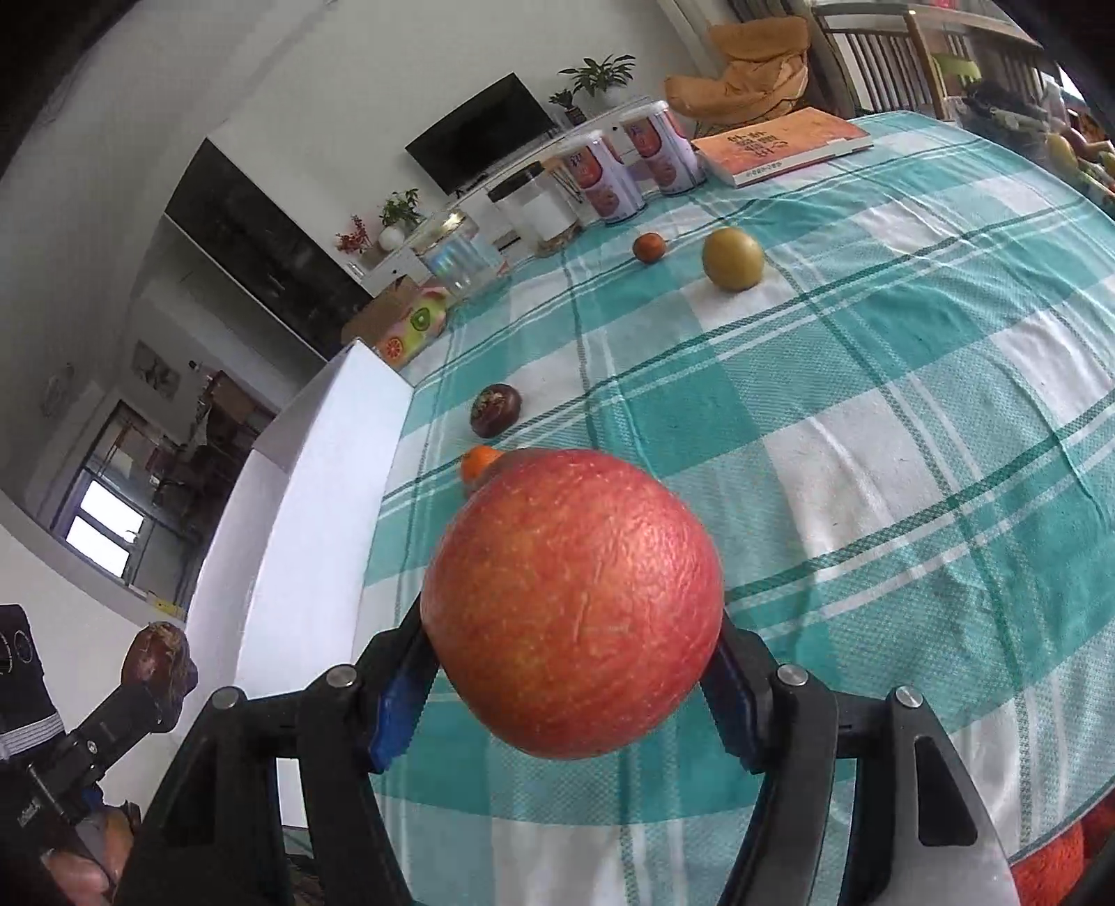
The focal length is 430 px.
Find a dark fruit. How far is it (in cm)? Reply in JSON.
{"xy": [497, 407], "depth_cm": 33.4}
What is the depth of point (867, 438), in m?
0.177
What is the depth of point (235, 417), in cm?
333.3
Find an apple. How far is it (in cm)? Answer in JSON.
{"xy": [575, 586], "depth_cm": 6.7}
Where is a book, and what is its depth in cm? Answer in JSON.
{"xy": [745, 155], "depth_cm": 36.0}
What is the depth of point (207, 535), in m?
3.608
